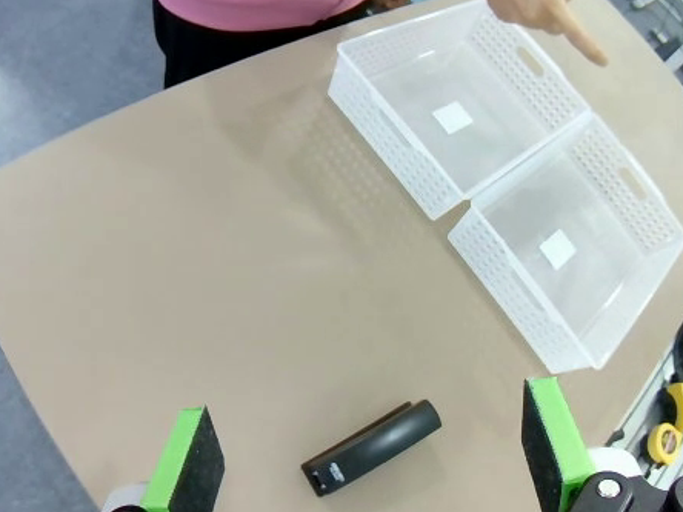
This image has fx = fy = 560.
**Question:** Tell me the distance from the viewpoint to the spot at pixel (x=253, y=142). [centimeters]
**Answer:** Its depth is about 56.8 centimeters.

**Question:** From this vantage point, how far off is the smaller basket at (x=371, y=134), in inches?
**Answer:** About 23.7 inches.

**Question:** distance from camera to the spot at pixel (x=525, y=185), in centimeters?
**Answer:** Around 67.4 centimeters.

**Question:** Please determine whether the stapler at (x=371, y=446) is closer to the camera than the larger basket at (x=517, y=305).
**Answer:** yes

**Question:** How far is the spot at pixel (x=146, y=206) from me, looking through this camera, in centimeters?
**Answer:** It's roughly 50.0 centimeters from the lens.

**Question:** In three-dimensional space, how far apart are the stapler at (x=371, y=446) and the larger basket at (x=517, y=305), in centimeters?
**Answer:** It's about 22.4 centimeters.

